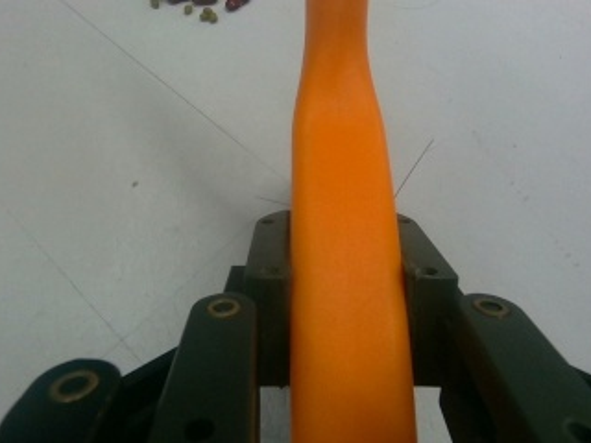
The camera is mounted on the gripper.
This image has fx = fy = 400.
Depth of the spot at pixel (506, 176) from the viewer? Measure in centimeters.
About 19.1 cm
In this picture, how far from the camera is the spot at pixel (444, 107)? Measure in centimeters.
About 20.8 cm
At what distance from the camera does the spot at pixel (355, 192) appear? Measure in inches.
About 3.6 in
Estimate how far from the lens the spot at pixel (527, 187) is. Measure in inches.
About 7.4 in
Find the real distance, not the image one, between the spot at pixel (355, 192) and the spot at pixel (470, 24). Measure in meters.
About 0.206 m
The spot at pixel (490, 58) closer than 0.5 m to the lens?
Yes
